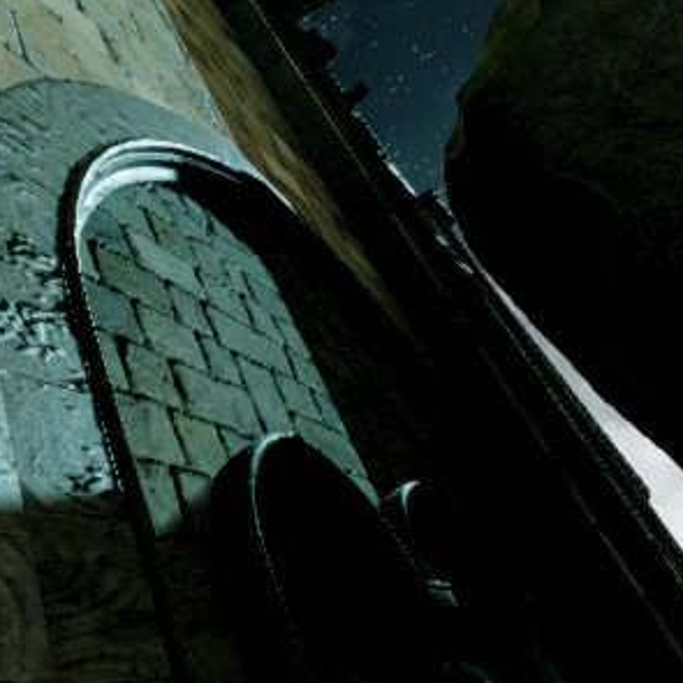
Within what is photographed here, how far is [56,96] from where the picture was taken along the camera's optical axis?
2846 mm

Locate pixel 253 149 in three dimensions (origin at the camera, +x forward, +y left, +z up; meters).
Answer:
(5.43, 0.59, 1.38)

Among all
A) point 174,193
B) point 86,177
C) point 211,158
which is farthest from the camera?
point 211,158

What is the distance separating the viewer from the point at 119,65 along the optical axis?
400cm

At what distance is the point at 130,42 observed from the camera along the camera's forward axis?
14.8 ft

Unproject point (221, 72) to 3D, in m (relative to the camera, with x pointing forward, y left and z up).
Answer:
(6.32, 0.95, 2.24)

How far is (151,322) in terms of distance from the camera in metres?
2.57

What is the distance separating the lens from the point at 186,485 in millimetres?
2110

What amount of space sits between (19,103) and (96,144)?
31 cm

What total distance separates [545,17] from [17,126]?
10.7 ft

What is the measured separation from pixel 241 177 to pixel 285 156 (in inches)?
84.0

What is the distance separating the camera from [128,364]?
229cm

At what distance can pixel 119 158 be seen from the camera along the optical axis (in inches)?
117

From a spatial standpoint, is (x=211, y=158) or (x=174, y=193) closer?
(x=174, y=193)

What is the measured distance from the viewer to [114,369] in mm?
2214

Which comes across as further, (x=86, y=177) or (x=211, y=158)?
(x=211, y=158)

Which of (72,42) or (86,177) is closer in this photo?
(86,177)

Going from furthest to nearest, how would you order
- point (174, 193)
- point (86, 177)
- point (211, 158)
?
point (211, 158) → point (174, 193) → point (86, 177)

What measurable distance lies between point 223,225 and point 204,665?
2.55m

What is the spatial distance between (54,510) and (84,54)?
110 inches

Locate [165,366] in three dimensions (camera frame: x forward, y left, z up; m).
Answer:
(2.45, 0.53, -0.07)

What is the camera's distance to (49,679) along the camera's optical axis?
1.25 meters

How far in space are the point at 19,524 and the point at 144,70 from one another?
352 centimetres
